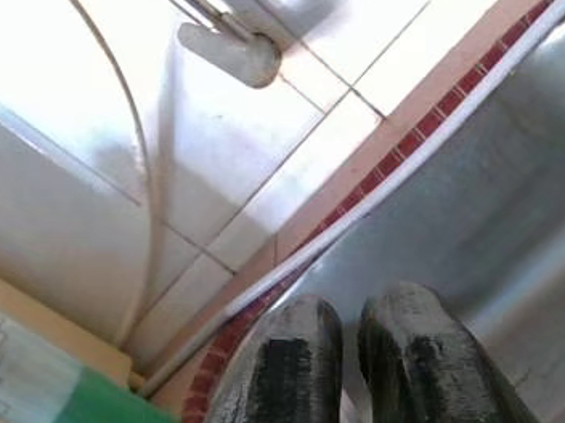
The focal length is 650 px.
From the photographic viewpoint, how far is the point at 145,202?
56.7cm

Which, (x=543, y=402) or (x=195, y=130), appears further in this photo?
(x=195, y=130)

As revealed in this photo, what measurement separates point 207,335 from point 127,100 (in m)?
0.200

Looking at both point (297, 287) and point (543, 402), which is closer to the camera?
point (543, 402)

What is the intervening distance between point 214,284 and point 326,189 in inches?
5.73

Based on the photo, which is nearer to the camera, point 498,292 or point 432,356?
point 432,356

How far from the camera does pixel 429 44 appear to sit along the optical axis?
1.667 ft

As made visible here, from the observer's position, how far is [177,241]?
58.3 cm

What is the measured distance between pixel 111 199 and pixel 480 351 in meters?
0.524

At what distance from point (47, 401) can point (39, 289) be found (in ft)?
0.688

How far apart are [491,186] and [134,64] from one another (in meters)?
0.288

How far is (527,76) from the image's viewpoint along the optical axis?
16.39 inches

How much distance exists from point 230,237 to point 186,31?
201mm

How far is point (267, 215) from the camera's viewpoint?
1.874 feet

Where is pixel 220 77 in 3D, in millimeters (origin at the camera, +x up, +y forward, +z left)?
(105, 522, 48)

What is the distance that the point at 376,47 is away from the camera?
51.2 cm

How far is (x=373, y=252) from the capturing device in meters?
0.478

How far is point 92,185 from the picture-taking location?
0.562 meters

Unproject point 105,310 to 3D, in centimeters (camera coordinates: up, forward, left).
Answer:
(-9.5, 61.4, 16.9)

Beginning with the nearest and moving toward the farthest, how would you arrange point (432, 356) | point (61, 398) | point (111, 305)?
1. point (432, 356)
2. point (61, 398)
3. point (111, 305)

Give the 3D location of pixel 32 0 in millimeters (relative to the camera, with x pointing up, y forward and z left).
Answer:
(156, 498, 186)

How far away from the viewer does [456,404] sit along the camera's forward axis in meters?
0.063

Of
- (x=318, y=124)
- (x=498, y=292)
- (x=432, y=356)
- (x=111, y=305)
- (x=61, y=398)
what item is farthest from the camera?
(x=111, y=305)
